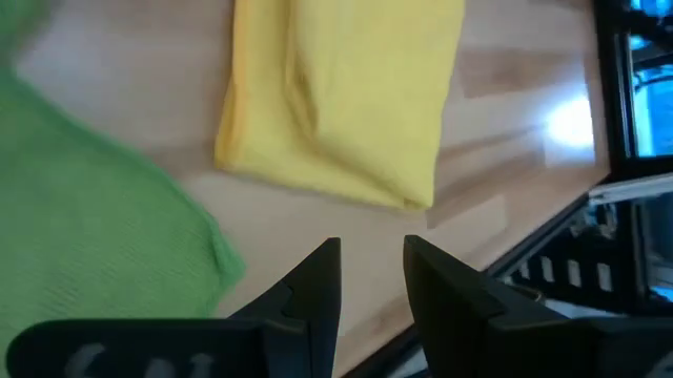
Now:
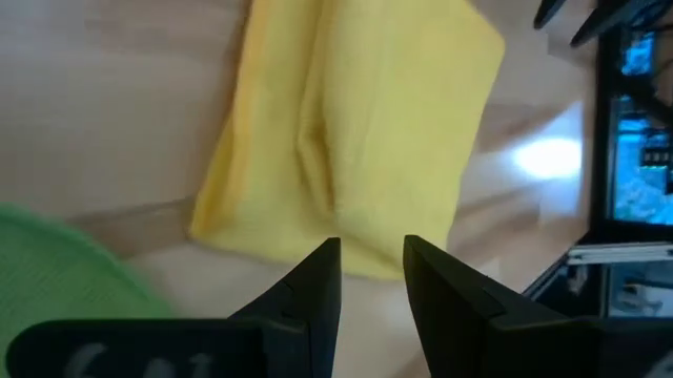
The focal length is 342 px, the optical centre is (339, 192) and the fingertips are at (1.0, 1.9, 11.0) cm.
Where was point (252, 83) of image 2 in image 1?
[244, 49]
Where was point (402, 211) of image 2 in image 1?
[384, 142]
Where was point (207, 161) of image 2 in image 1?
[219, 108]
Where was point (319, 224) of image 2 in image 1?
[311, 154]
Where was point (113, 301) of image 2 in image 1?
[173, 215]
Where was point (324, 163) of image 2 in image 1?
[308, 104]
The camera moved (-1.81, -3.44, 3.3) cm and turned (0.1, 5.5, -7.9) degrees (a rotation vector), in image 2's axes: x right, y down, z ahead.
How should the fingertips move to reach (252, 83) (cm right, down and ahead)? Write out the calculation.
Match in image 1: (244, 49)
Lens distortion: small
With the camera's turn undone = (244, 49) rotated by (-0.1, -5.5, 7.9) degrees = (229, 31)
Disparity in y = 31 - 83 = -52 px
Pixels from centre = 31 - 192 = -161 px
Depth = (focal length * move down - pixels from centre * move ahead) / disparity = (342 * (-3.44) - (-161) * 3.3) / (-52) = (-1176.48 - (-531.3)) / (-52) = -645.18 / (-52) = 12.4 cm
Right of the camera = (x - centre x) * depth / focal length = (252 - 339) * 12.4 / 342 = -3.2 cm
Down from the camera = (y - centre y) * depth / focal length = (83 - 192) * 12.4 / 342 = -4.0 cm
Offset = (right, down, depth) - fingertips = (-3.2, -4.0, 12.4) - (1.0, 1.9, 11.0) = (-4.2, -5.9, 1.4) cm
Between the fingers? no
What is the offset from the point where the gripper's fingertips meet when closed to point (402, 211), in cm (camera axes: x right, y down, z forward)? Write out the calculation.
Match in image 1: (384, 142)
Lens distortion: small
With the camera's turn undone = (384, 142) rotated by (-0.1, -5.5, 7.9) degrees = (357, 147)
Disparity in y = 147 - 211 = -64 px
Pixels from centre = 147 - 192 = -45 px
Depth = (focal length * move down - pixels from centre * move ahead) / disparity = (342 * (-3.44) - (-45) * 3.3) / (-64) = (-1176.48 - (-148.5)) / (-64) = -1027.98 / (-64) = 16.1 cm
Right of the camera = (x - centre x) * depth / focal length = (402 - 339) * 16.1 / 342 = 3.0 cm
Down from the camera = (y - centre y) * depth / focal length = (211 - 192) * 16.1 / 342 = 0.9 cm
Offset = (right, down, depth) - fingertips = (3.0, 0.9, 16.1) - (1.0, 1.9, 11.0) = (2.0, -1.0, 5.1) cm
Between the fingers? no
